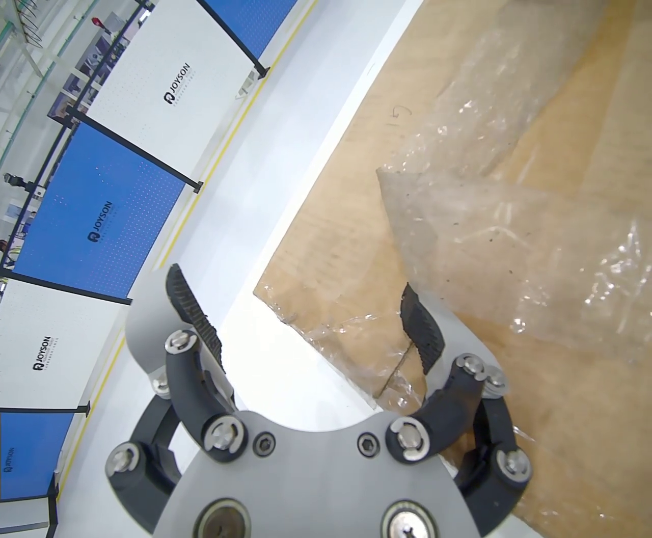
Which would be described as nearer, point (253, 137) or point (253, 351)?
point (253, 351)

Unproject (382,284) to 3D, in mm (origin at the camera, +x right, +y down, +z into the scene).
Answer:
(36, 6, 132)

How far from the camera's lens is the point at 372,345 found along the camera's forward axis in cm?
12.4

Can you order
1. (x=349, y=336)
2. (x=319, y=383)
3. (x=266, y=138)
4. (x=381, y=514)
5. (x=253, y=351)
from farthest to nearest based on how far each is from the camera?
1. (x=266, y=138)
2. (x=253, y=351)
3. (x=319, y=383)
4. (x=349, y=336)
5. (x=381, y=514)

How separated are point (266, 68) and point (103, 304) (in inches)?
119.81

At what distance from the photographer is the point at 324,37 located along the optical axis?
208.9cm

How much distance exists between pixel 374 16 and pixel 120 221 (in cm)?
278.6

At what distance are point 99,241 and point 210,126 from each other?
5.117 feet

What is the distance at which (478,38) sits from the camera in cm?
14.7

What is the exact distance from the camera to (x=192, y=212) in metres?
2.433

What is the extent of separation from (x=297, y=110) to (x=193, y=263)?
5.003 feet

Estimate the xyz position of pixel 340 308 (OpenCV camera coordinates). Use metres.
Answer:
(0.014, 0.020, 0.141)

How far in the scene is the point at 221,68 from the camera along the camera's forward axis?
2.335 meters

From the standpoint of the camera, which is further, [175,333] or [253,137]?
[253,137]

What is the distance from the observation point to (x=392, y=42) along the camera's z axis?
0.456 metres

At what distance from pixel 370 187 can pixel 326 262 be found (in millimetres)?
57

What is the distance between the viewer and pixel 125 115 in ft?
6.586

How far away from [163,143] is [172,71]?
0.646m

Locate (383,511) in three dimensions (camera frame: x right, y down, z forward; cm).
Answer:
(1.5, 5.1, 5.0)

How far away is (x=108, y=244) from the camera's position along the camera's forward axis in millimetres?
2232

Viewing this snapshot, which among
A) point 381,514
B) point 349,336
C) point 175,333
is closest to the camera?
point 381,514

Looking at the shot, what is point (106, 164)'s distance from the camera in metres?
2.035
